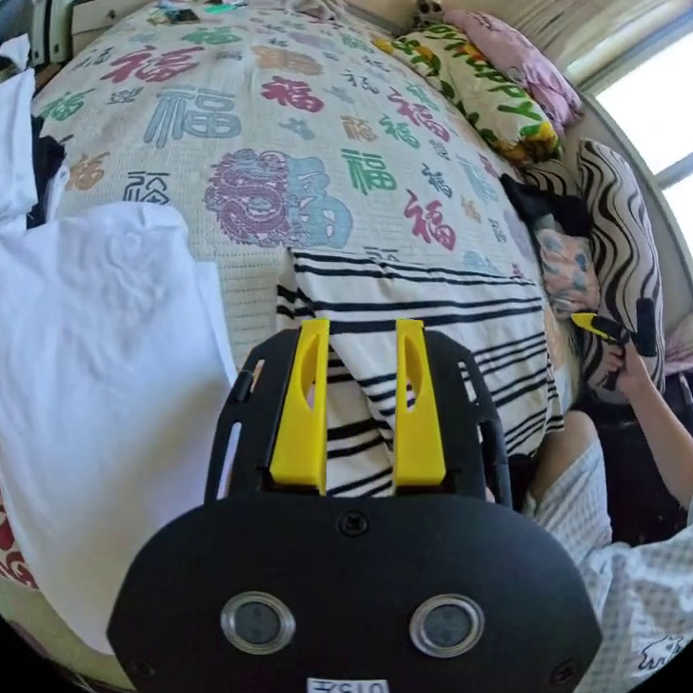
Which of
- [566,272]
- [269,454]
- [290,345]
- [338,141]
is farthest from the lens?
[566,272]

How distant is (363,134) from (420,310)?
350 millimetres

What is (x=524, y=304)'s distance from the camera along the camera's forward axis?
16.94 inches

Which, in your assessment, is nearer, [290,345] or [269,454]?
[269,454]

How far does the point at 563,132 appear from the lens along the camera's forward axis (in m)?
0.700

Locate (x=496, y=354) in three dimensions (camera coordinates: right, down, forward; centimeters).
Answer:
(23.0, 1.7, 37.3)

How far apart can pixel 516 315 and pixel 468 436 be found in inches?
17.19

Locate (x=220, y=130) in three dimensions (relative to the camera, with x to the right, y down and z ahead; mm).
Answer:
(-179, -285, 264)

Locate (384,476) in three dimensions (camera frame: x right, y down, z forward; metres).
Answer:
(0.038, 0.137, 0.264)

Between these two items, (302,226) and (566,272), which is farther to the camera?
(566,272)

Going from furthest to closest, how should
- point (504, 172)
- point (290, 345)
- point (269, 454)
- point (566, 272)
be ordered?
point (504, 172) → point (566, 272) → point (290, 345) → point (269, 454)

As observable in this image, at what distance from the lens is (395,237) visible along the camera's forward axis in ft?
1.159

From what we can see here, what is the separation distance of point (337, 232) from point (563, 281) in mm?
652

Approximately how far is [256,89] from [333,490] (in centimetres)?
59.4

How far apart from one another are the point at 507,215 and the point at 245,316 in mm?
703

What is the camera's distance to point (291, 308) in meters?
0.257

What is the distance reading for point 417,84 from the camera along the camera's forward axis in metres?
0.615

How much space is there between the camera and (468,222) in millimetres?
459

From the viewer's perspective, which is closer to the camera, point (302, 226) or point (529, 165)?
point (302, 226)

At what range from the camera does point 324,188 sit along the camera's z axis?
316 millimetres

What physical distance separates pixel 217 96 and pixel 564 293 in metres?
0.894

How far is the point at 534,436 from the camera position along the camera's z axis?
393 mm

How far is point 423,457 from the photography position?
6.8cm
